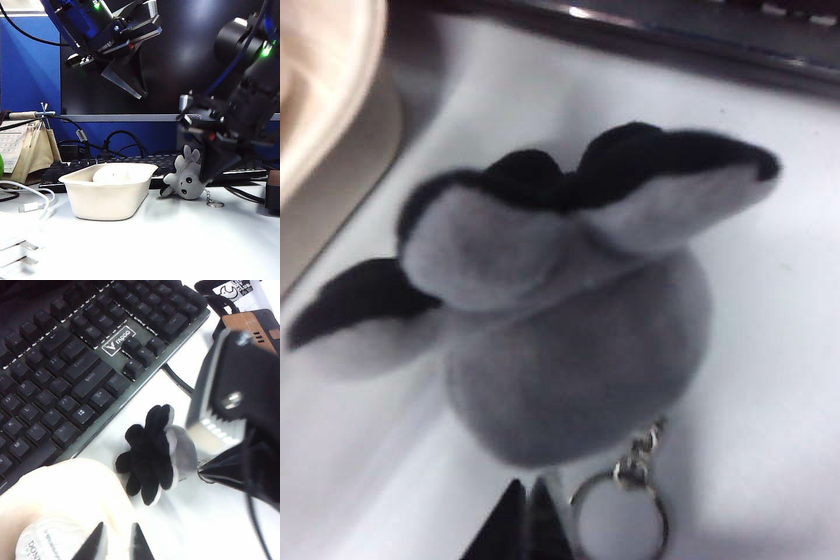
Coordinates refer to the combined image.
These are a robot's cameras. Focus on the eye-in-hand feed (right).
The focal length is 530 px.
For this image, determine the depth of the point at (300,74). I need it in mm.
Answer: 157
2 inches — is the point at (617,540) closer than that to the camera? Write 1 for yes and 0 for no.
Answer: 0
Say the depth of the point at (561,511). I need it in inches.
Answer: 5.2
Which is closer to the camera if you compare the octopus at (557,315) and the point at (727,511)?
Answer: octopus at (557,315)
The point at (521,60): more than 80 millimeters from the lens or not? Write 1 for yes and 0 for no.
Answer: 1
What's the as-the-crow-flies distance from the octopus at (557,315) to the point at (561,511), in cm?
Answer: 6.9
